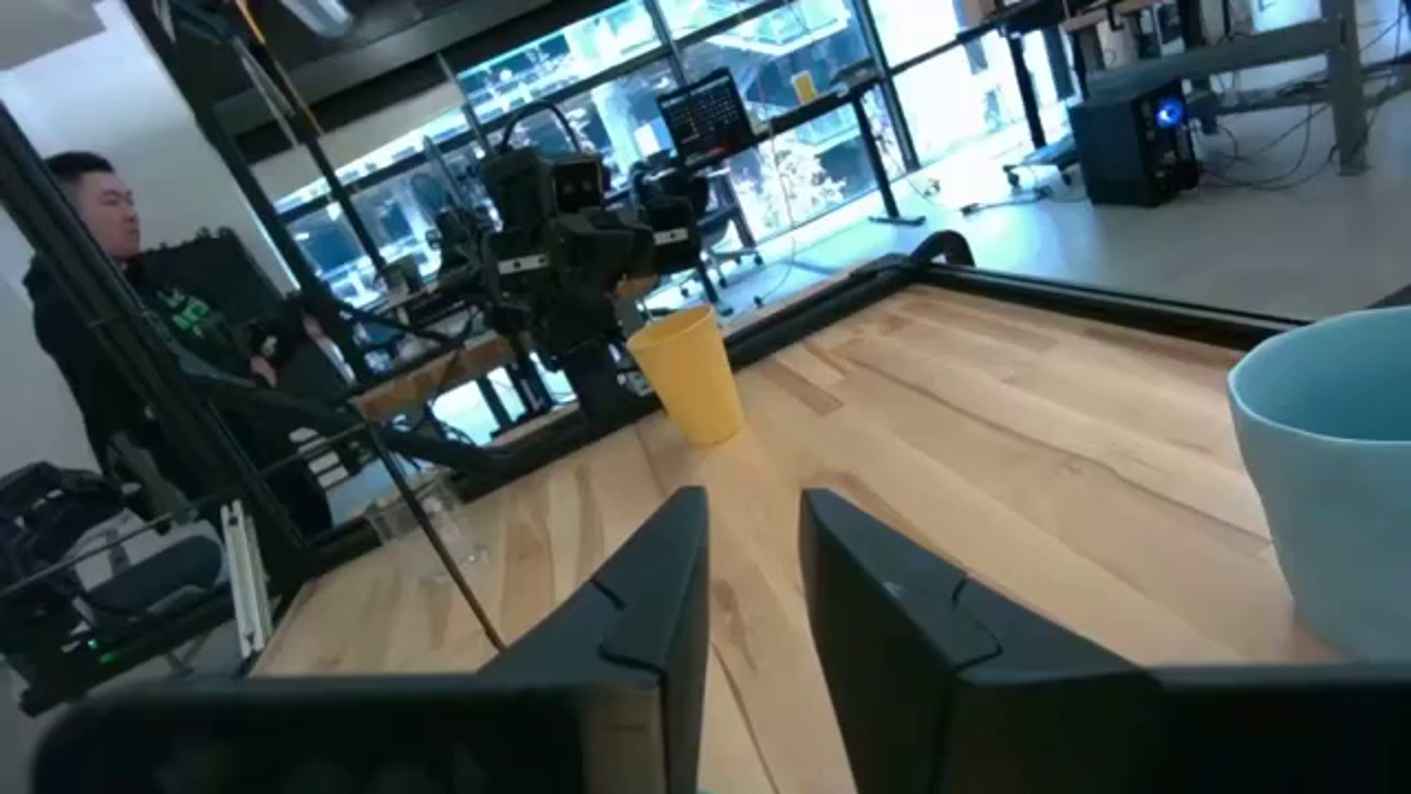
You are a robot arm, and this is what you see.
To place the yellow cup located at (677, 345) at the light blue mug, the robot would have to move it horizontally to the right in the image.
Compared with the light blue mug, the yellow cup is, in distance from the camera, farther.
